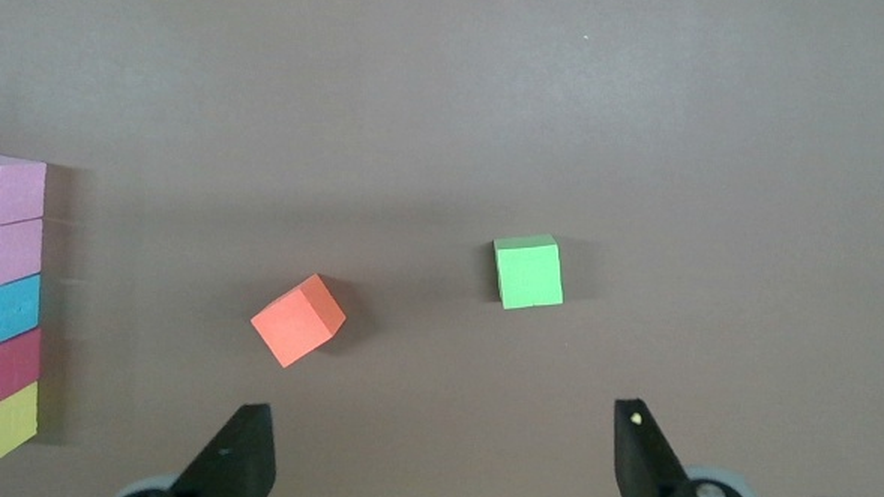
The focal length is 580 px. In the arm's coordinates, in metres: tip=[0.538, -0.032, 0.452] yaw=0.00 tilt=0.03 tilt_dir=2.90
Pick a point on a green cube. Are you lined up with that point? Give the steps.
Green cube: pixel (529, 262)
Where the gripper would land: (481, 207)
Gap right in the image ≈ 0.046 m
Gap up in the image ≈ -0.045 m
Image right, in the arm's axes = (cos(yaw), sin(yaw)) = (cos(0.00), sin(0.00)) = (1.000, 0.000)
Image up, in the arm's axes = (-sin(yaw), cos(yaw)) = (0.000, 1.000)
Move = gap right * image right + gap up * image up = 0.046 * (1.000, 0.000) + (-0.045) * (0.000, 1.000) = (0.046, -0.045) m
Goal = tip + move = (0.538, -0.032) + (0.046, -0.045) = (0.584, -0.077) m
Length of the move = sqrt(0.046^2 + (-0.045)^2) = 0.064 m
Lined up (within 0.02 m)? 0.064 >= 0.02, so no
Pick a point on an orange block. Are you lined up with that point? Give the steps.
Orange block: pixel (305, 316)
Where the gripper would land: (481, 207)
Gap right in the image ≈ -0.175 m
Gap up in the image ≈ -0.100 m
Image right, in the arm's axes = (cos(yaw), sin(yaw)) = (cos(0.00), sin(0.00)) = (1.000, 0.000)
Image up, in the arm's axes = (-sin(yaw), cos(yaw)) = (0.000, 1.000)
Move = gap right * image right + gap up * image up = -0.175 * (1.000, 0.000) + (-0.100) * (0.000, 1.000) = (-0.175, -0.100) m
Goal = tip + move = (0.538, -0.032) + (-0.175, -0.100) = (0.363, -0.132) m
Length of the move = sqrt((-0.175)^2 + (-0.100)^2) = 0.202 m
Lined up (within 0.02 m)? 0.202 >= 0.02, so no
